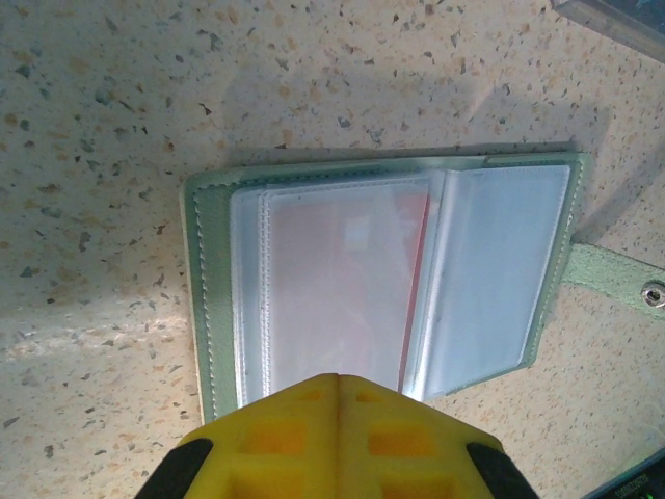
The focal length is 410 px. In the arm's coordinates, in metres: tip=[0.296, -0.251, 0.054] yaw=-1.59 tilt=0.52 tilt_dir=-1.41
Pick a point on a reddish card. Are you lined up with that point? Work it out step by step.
Reddish card: pixel (343, 281)
Going straight down, the gripper lands at: (282, 325)
Error right in the picture ≈ 0.020 m
Error up in the picture ≈ 0.011 m
Picture right, in the arm's axes = (cos(yaw), sin(yaw)) = (cos(-1.59), sin(-1.59)) = (-0.019, -1.000)
Picture up, in the arm's axes = (-sin(yaw), cos(yaw)) = (1.000, -0.019)
Move = error right × picture right + error up × picture up = 0.020 × (-0.019, -1.000) + 0.011 × (1.000, -0.019) = (0.011, -0.020) m
New position = tip + move = (0.296, -0.251) + (0.011, -0.020) = (0.307, -0.271) m
Distance to move = √(0.011² + (-0.020)²) = 0.023 m
Lined up (within 0.02 m)? 0.023 ≥ 0.02, so no
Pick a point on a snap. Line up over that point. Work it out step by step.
Snap: pixel (654, 295)
Going straight down, the gripper lands at: (282, 325)
Error right in the picture ≈ 0.153 m
Error up in the picture ≈ -0.015 m, ignoring height (the point only appears above the landing spot because of the viewpoint)
Picture right, in the arm's axes = (cos(yaw), sin(yaw)) = (cos(-1.59), sin(-1.59)) = (-0.019, -1.000)
Picture up, in the arm's axes = (-sin(yaw), cos(yaw)) = (1.000, -0.019)
Move = error right × picture right + error up × picture up = 0.153 × (-0.019, -1.000) + (-0.015) × (1.000, -0.019) = (-0.018, -0.153) m
New position = tip + move = (0.296, -0.251) + (-0.018, -0.153) = (0.278, -0.404) m
Distance to move = √((-0.018)² + (-0.153)²) = 0.154 m
Lined up already (within 0.02 m)? 0.154 ≥ 0.02, so no
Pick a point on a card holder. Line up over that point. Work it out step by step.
Card holder: pixel (206, 290)
Going straight down, the gripper lands at: (282, 325)
Error right in the picture ≈ -0.020 m
Error up in the picture ≈ 0.016 m
Picture right, in the arm's axes = (cos(yaw), sin(yaw)) = (cos(-1.59), sin(-1.59)) = (-0.019, -1.000)
Picture up, in the arm's axes = (-sin(yaw), cos(yaw)) = (1.000, -0.019)
Move = error right × picture right + error up × picture up = -0.020 × (-0.019, -1.000) + 0.016 × (1.000, -0.019) = (0.016, 0.020) m
New position = tip + move = (0.296, -0.251) + (0.016, 0.020) = (0.312, -0.231) m
Distance to move = √(0.016² + 0.020²) = 0.026 m
Lined up already (within 0.02 m)? 0.026 ≥ 0.02, so no
